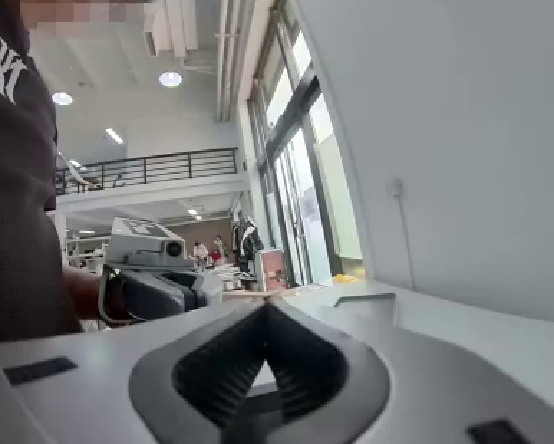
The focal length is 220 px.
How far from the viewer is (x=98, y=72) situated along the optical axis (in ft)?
11.881

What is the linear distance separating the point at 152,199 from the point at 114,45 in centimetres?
391.8

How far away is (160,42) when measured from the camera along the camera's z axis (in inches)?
132.73

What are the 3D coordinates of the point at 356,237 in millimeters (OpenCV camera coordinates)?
(821, 174, 2190)

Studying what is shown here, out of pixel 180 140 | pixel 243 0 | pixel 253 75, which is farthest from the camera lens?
pixel 180 140

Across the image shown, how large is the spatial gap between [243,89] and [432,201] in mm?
5160

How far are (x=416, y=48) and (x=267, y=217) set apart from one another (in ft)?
14.619

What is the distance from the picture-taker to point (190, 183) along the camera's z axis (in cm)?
527.1

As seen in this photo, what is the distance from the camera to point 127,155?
4872mm

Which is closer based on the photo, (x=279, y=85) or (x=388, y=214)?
(x=388, y=214)

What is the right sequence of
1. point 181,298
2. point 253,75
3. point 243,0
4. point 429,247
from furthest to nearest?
1. point 253,75
2. point 243,0
3. point 429,247
4. point 181,298

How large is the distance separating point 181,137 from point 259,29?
3455 mm

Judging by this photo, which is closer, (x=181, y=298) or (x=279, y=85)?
(x=181, y=298)

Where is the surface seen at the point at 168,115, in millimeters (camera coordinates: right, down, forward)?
(-2988, -2869, 5045)

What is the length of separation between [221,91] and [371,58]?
16.079ft

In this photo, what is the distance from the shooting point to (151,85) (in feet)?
14.962

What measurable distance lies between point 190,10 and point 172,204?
15.203ft

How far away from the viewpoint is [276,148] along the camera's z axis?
375.3cm

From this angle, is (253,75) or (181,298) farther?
(253,75)

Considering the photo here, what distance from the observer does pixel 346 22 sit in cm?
105.0

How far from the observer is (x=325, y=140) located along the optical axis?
2.408 m

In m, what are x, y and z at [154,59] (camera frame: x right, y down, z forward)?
(-2.988, -3.879, 3.869)

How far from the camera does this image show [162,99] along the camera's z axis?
4.885m
